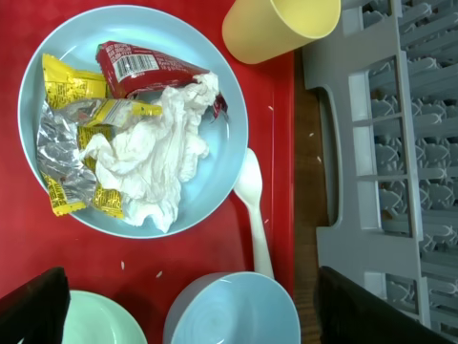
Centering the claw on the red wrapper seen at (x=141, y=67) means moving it 0.037 m left and 0.042 m up.
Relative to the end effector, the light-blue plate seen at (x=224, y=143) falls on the right.
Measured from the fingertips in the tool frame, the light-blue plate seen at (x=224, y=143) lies 0.029 m right, 0.031 m down and 0.201 m forward.
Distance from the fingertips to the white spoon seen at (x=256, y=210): 0.205 m.
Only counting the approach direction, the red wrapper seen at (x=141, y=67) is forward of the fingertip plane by 0.164 m.
